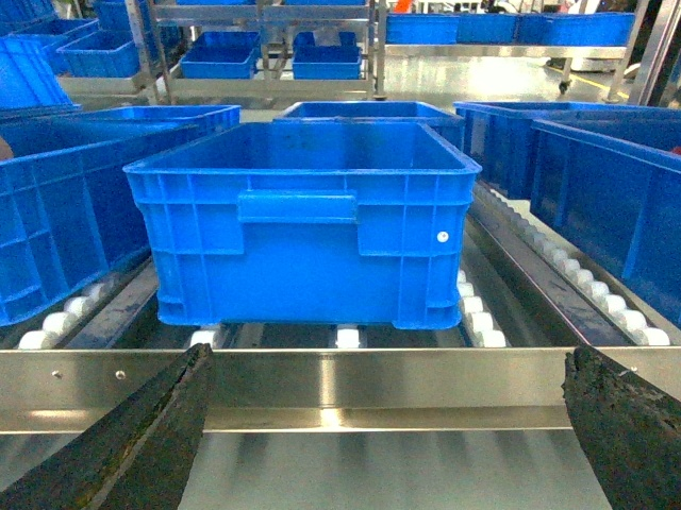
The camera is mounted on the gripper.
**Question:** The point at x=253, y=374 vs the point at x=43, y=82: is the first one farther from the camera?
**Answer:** no

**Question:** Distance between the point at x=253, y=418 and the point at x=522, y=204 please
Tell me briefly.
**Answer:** Somewhere around 77.7 cm.

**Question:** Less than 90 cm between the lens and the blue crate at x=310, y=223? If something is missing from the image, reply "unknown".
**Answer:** yes

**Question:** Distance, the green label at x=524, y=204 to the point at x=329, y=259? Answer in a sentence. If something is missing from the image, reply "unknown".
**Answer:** unknown

